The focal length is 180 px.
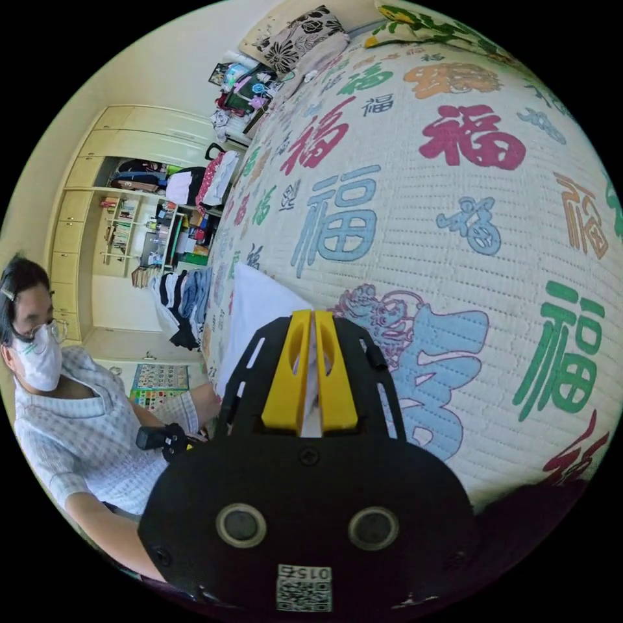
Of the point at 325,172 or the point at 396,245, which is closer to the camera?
the point at 396,245

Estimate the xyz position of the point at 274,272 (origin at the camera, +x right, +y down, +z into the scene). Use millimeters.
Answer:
(-60, -79, 311)

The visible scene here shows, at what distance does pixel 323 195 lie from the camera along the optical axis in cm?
23.6

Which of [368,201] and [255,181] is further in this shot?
[255,181]

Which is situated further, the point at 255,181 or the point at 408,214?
the point at 255,181

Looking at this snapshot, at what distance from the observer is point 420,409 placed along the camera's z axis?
0.126 metres

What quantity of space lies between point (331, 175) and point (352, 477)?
317 millimetres

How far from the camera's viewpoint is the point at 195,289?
0.812 meters

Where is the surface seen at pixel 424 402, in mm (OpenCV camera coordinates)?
(95, 70, 124)

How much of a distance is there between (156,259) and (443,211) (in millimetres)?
2878

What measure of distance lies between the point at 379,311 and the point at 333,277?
0.238 ft

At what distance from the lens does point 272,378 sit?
7.4 cm

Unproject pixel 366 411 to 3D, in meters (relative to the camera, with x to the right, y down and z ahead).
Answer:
(0.021, 0.035, 0.061)

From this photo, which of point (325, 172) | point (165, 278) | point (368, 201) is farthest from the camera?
point (165, 278)

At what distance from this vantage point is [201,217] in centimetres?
186.7

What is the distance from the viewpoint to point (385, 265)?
0.161 metres

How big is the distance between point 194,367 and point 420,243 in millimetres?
3155

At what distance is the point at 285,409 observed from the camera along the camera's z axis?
63 mm

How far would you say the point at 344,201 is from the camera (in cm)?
20.3

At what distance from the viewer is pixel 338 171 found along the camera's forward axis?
8.45 inches

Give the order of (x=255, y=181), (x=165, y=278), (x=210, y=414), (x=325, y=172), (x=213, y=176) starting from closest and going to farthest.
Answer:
1. (x=325, y=172)
2. (x=255, y=181)
3. (x=210, y=414)
4. (x=165, y=278)
5. (x=213, y=176)

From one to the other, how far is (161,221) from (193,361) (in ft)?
7.232

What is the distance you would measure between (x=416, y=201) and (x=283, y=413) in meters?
0.199
